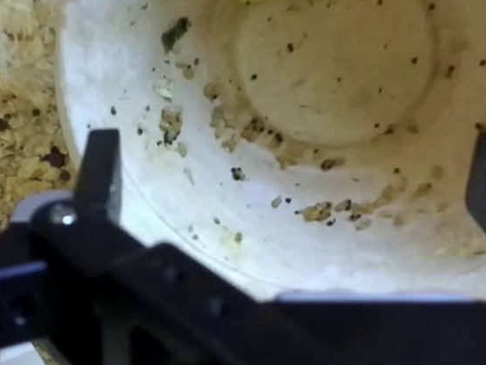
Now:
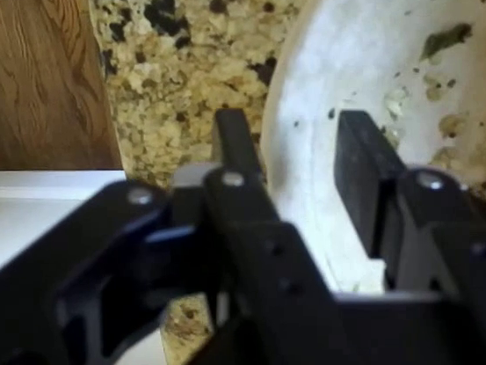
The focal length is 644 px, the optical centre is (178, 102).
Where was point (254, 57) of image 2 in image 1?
[42, 151]
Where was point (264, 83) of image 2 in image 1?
[57, 167]
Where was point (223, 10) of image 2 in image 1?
[7, 126]
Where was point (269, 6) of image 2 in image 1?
[36, 111]
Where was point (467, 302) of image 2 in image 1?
on the gripper
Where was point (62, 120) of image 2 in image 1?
out of view
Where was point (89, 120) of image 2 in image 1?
hidden
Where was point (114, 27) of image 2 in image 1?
out of view
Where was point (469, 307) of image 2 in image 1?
on the gripper
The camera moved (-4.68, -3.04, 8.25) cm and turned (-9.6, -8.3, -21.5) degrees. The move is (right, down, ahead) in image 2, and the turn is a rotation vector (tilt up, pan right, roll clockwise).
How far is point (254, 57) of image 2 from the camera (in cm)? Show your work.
Match in image 1: (42, 151)
Lens distortion: small
Without the rotation = (42, 151) rotated by (9.6, 8.3, 21.5) degrees = (146, 10)
Disparity in x = 146 - 254 = -108 px
Pixels from centre = 146 - 178 = -32 px
Depth = (focal length × move right - pixels from centre × move ahead) / disparity = (644 × (-4.68) - (-32) × 8.25) / (-108) = (-3013.92 - (-264)) / (-108) = -2749.92 / (-108) = 25.5 cm
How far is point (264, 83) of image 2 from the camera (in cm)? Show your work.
Match in image 1: (57, 167)
Lens distortion: small
Without the rotation = (57, 167) rotated by (9.6, 8.3, 21.5) degrees = (154, 30)
Disparity in x = 154 - 264 = -110 px
Pixels from centre = 154 - 178 = -24 px
Depth = (focal length × move right - pixels from centre × move ahead) / disparity = (644 × (-4.68) - (-24) × 8.25) / (-110) = (-3013.92 - (-198)) / (-110) = -2815.92 / (-110) = 25.6 cm
